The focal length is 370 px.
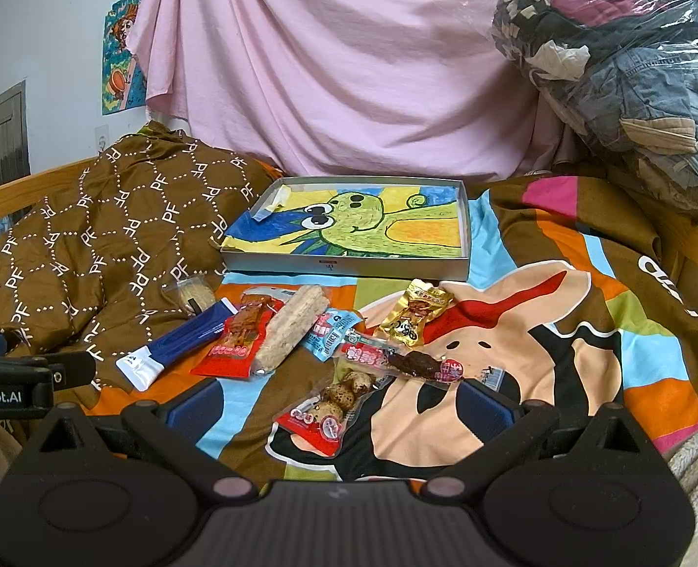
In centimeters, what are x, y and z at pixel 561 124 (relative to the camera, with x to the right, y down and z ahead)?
(43.6, -32.8, 60.1)

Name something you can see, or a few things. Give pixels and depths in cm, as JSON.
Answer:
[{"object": "dark jerky pack", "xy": [416, 363], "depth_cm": 33.7}, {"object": "red pouch", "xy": [239, 341], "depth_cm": 38.1}, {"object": "blue-white stick pack", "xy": [175, 346], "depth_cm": 37.0}, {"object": "pale bar", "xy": [291, 328], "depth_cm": 38.6}, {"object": "quail-egg pack", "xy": [332, 404], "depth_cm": 30.7}, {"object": "gold packet", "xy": [416, 316], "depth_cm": 43.0}]

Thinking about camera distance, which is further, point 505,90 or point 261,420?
point 505,90

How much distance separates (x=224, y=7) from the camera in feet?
1.951

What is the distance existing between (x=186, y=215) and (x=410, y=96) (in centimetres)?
48.2

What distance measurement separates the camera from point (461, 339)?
0.369 m

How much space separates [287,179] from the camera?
0.686 metres

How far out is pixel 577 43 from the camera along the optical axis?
1.161ft

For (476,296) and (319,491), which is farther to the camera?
(476,296)

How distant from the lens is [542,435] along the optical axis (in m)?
0.071

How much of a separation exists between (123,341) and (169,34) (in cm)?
73.1

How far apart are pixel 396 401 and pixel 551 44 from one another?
1.725 feet

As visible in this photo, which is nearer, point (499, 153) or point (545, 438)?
point (545, 438)

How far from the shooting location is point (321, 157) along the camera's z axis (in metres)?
0.713

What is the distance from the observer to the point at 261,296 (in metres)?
0.439

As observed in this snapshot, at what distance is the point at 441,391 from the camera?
1.011 ft

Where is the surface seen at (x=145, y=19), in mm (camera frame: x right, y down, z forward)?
(-470, -625, 584)

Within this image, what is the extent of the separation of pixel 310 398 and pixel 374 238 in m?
0.294
